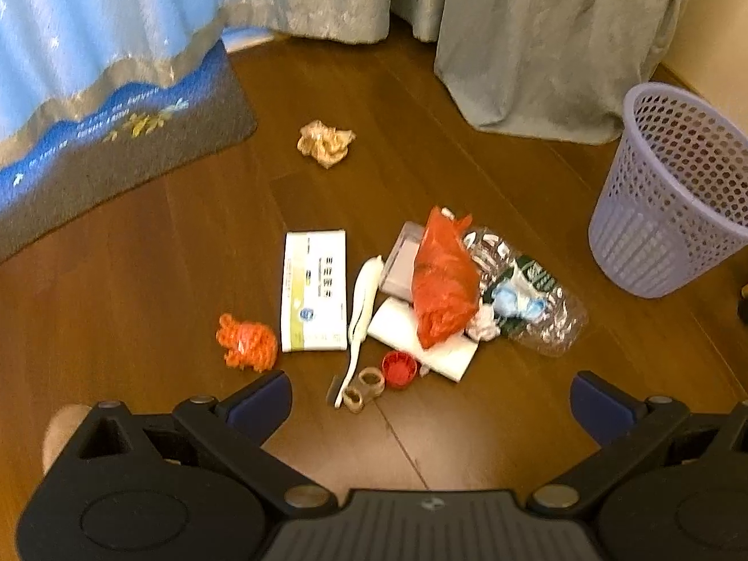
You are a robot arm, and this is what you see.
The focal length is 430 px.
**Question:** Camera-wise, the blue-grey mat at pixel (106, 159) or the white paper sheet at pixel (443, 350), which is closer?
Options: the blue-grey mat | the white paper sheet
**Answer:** the white paper sheet

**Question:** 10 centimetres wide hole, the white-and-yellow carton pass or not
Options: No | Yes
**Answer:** Yes

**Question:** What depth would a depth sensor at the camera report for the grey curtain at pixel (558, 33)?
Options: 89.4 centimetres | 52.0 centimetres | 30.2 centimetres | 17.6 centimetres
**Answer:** 52.0 centimetres

